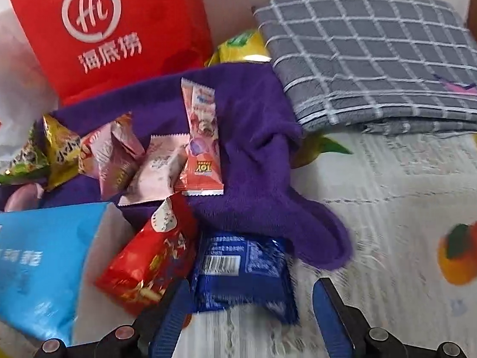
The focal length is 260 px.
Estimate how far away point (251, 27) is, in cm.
31.3
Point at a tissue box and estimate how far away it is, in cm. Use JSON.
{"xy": [41, 260], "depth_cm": 11.2}
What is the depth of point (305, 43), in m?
0.24
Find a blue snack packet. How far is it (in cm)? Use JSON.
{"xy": [237, 268], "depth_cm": 14.2}
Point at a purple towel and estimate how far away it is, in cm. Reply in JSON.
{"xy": [260, 132], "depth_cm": 19.0}
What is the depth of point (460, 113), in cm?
19.3
